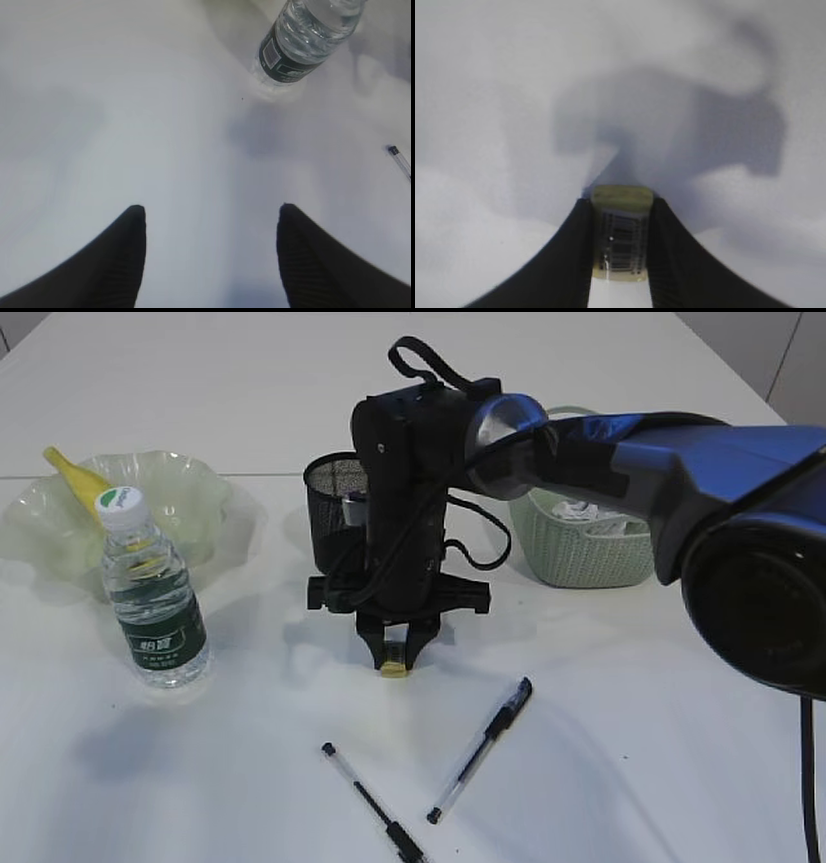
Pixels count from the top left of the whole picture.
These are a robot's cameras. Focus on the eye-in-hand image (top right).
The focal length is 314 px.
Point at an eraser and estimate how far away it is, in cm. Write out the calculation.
Location: (620, 238)
Endpoints: (615, 280), (623, 185)
Span in pixels = sqrt((623 - 615)^2 + (280 - 185)^2) = 95 px
Physical span ≈ 3.4 cm
Distance from the camera = focal length * physical span / span in pixels = 314 * 3.4 / 95 = 11.2 cm
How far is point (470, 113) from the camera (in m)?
0.110
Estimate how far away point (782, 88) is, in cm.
9.8
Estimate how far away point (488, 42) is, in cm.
10.1
